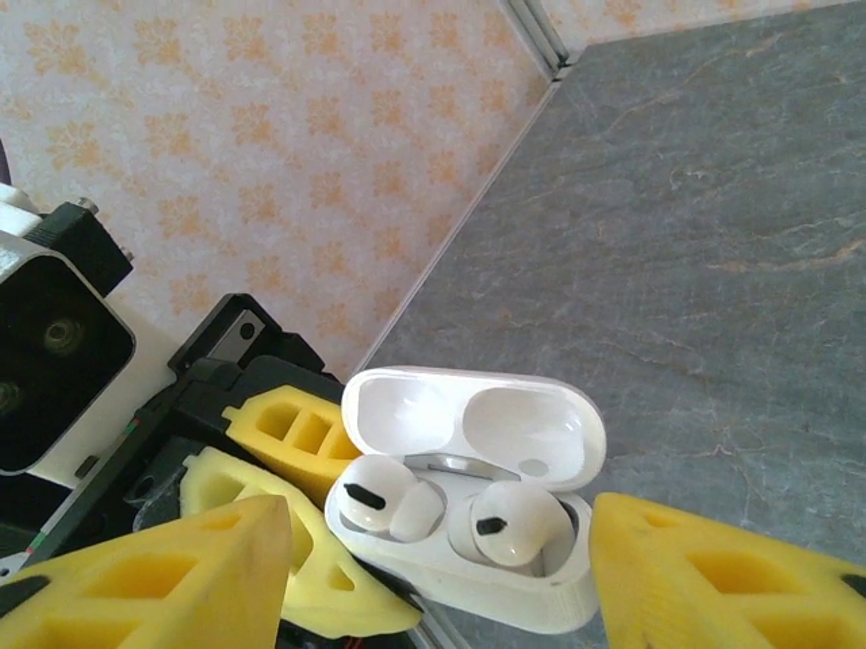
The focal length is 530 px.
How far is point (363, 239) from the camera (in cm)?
77.1
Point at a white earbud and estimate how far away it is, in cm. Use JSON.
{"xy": [380, 496], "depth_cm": 10.8}
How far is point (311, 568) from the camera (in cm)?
11.6
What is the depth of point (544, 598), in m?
0.092
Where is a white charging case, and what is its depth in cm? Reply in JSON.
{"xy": [531, 429], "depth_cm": 10.7}
